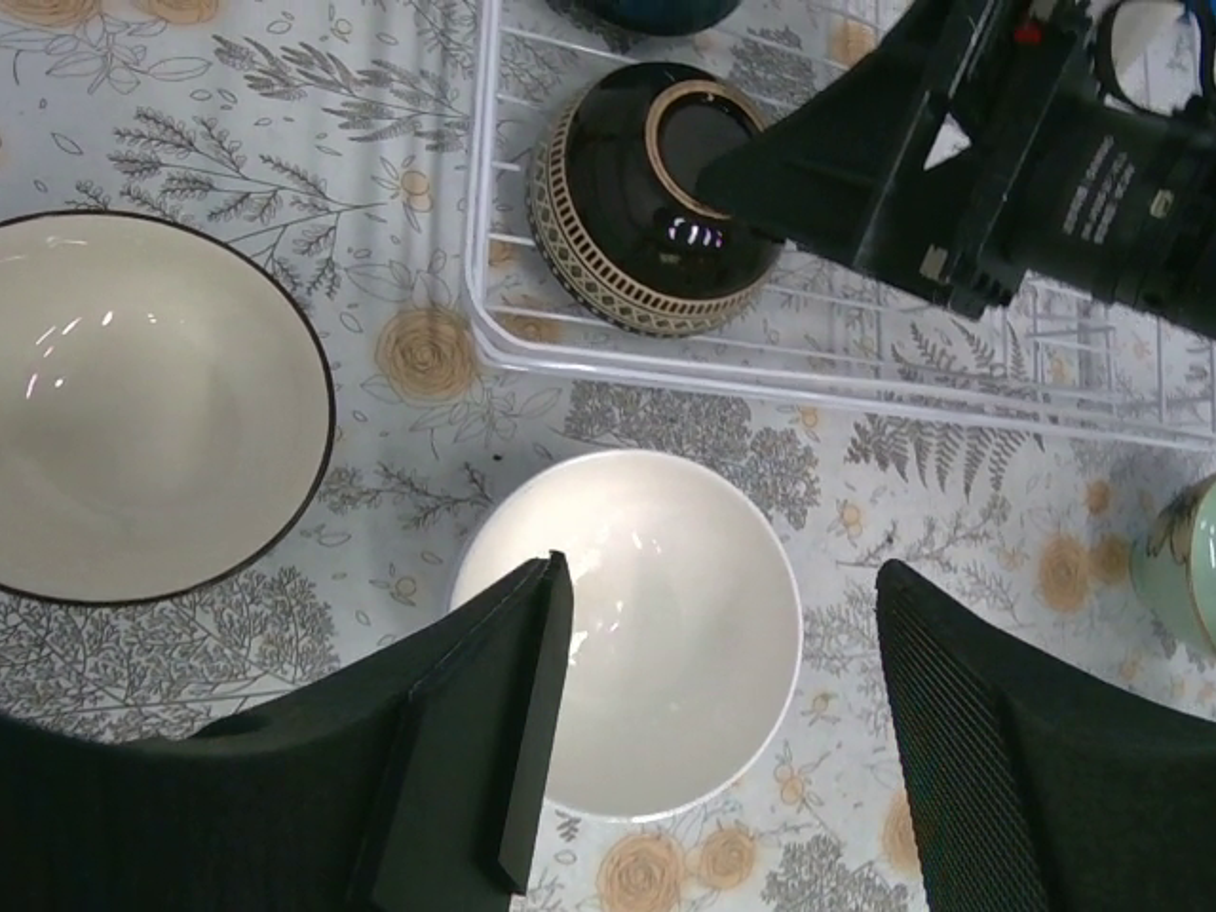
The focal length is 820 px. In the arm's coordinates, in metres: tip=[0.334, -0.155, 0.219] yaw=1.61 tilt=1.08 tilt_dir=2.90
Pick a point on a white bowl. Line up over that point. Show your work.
White bowl: at (688, 626)
Spot straight below the gripper: (490, 573)
Error right in the image ≈ 0.068 m
Error up in the image ≈ -0.021 m
Image right, in the arm's axes = (cos(yaw), sin(yaw)) = (cos(1.61), sin(1.61)) = (-0.039, 0.999)
Image up, in the arm's axes = (-sin(yaw), cos(yaw)) = (-0.999, -0.039)
Move = error right · image right + error up · image up = 0.068 · (-0.039, 0.999) + (-0.021) · (-0.999, -0.039) = (0.018, 0.069) m
Target = tip + move = (0.334, -0.155) + (0.018, 0.069) = (0.352, -0.086) m
Distance to move = √(0.018² + 0.069²) = 0.071 m
Lined up before moving (within 0.02 m)? 0.071 ≥ 0.02, so no
